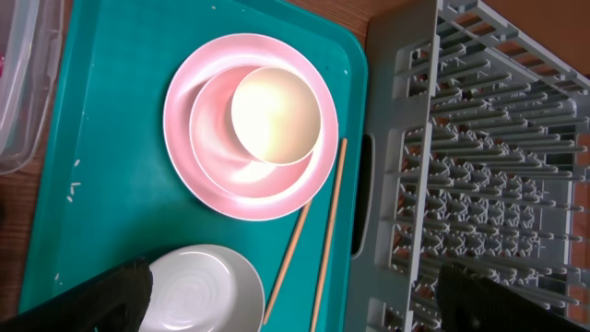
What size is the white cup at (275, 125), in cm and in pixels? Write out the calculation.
Real span ≈ 7.1 cm
Opposite edges: (275, 68), (275, 162)
Span in pixels = 162 - 68 = 94 px
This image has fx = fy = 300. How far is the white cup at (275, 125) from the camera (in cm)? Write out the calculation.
Distance from the camera = focal length · real span / span in pixels = 300 · 7.1 / 94 = 22.7 cm
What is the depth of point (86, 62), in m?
0.244
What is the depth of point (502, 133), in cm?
46.8
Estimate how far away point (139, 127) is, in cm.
26.5
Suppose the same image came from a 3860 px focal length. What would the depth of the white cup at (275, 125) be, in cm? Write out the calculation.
Distance from the camera = focal length · real span / span in pixels = 3860 · 7.1 / 94 = 291.6 cm
